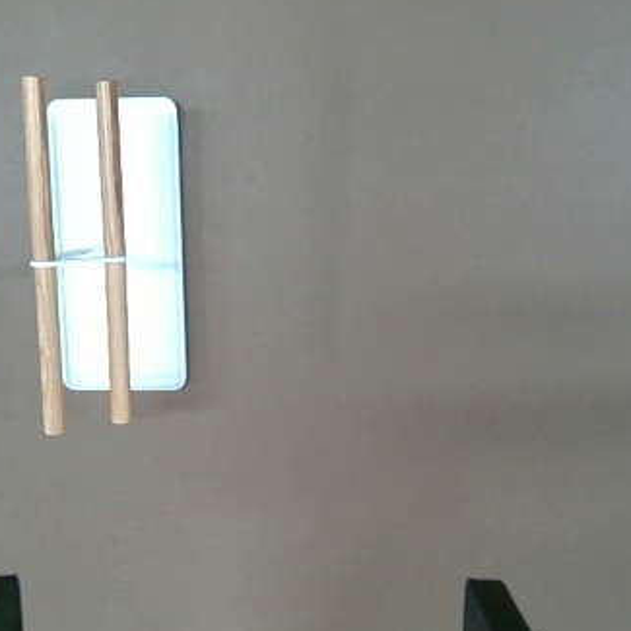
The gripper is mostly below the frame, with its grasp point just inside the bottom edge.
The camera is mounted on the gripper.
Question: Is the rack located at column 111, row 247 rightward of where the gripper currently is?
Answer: no

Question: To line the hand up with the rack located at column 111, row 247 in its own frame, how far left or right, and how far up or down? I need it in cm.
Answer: The gripper should go 12 centimetres to the left and 10 centimetres up.

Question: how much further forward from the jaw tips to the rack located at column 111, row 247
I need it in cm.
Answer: 41 centimetres ahead.

